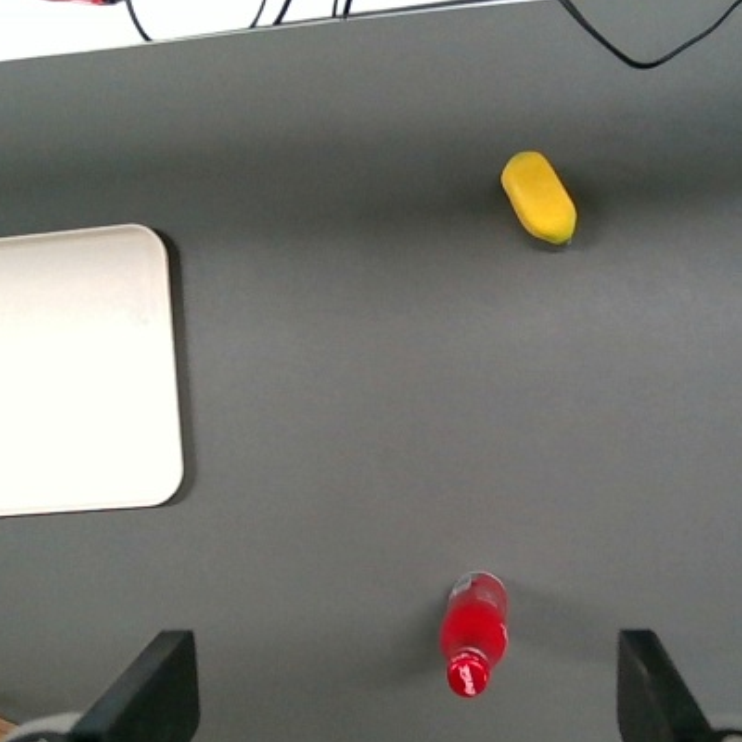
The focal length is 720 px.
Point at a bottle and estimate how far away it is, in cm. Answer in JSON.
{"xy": [475, 620], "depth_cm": 54.1}
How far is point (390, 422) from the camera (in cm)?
65.9
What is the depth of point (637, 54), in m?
0.647
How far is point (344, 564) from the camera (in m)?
0.661
